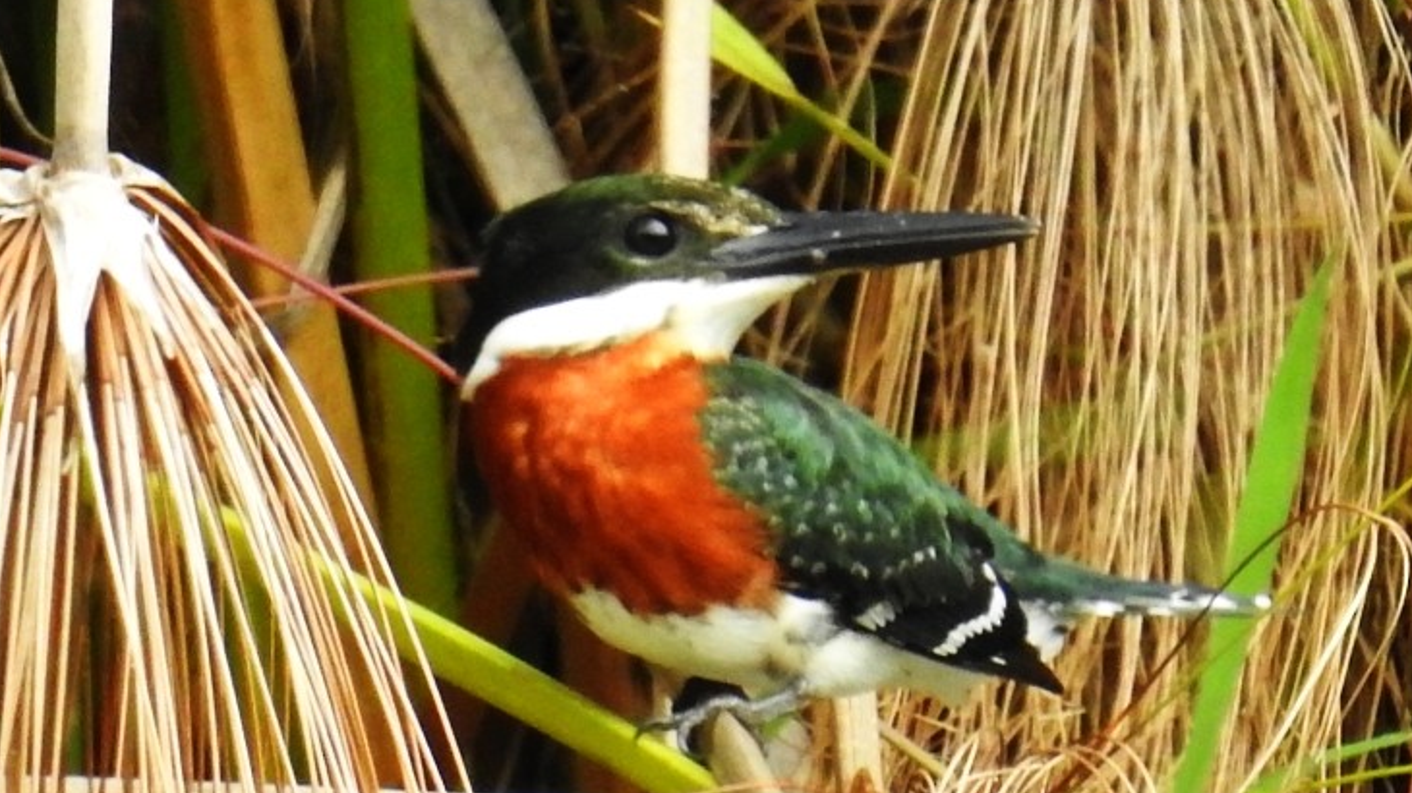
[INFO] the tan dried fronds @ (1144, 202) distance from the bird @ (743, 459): 6.9cm.
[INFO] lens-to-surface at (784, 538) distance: 57.4cm.
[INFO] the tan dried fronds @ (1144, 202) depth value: 54.1cm.
